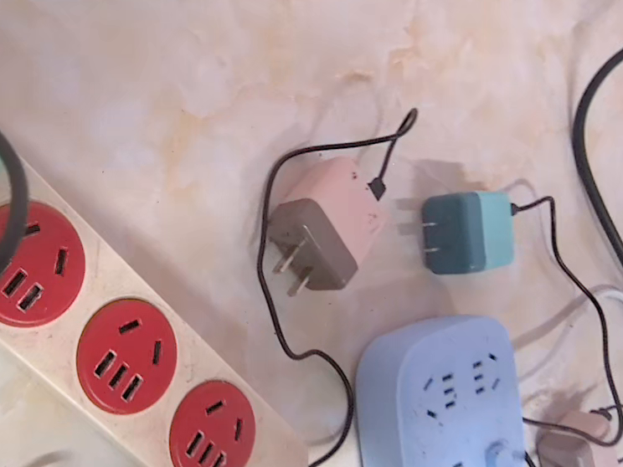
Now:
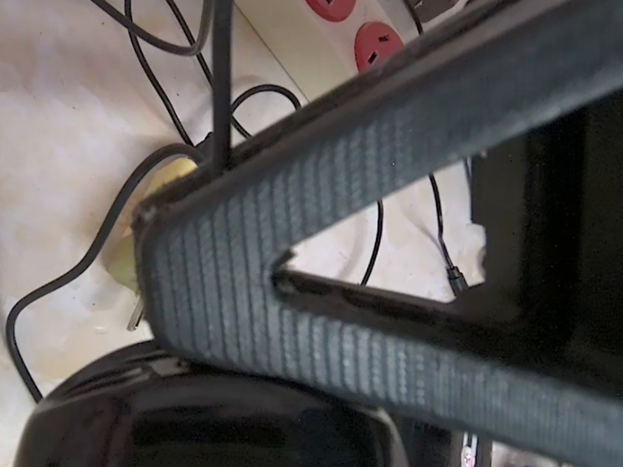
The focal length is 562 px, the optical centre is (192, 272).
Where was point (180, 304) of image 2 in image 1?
moved
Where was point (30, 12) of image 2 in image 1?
out of view
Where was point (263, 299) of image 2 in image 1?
out of view
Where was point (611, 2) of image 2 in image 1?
moved
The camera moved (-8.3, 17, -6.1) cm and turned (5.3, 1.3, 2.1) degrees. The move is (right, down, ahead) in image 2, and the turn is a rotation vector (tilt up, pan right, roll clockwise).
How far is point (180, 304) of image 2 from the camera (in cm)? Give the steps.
Same point in image 1: it moved, so can't triangulate
Estimated depth: about 6.7 cm
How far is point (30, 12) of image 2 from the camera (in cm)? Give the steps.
Same point in image 1: out of view, so can't triangulate
Estimated depth: about 20.6 cm
